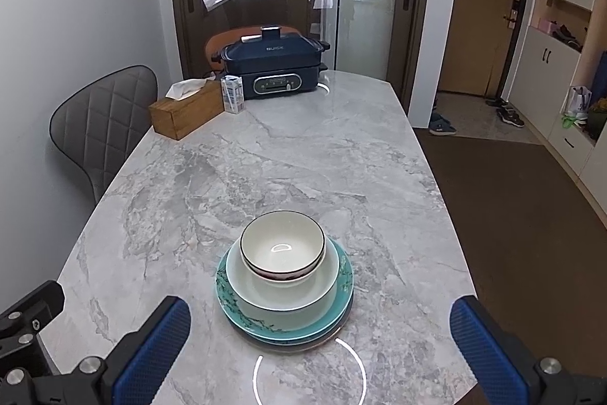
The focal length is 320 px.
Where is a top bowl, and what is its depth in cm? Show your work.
Location: (282, 244)
Endpoints: (239, 246), (324, 246)
Size in pixels = 324 - 239 = 85 px
Actual size ≈ 11.5 cm
Depth = focal length · actual size / size in pixels = 320 · 11.5 / 85 = 43.3 cm
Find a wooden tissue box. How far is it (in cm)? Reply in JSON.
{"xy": [176, 120], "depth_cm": 75.9}
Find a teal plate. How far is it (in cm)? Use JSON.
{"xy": [259, 328], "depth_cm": 40.4}
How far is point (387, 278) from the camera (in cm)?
50.5
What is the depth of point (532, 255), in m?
1.454
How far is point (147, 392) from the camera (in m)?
0.077
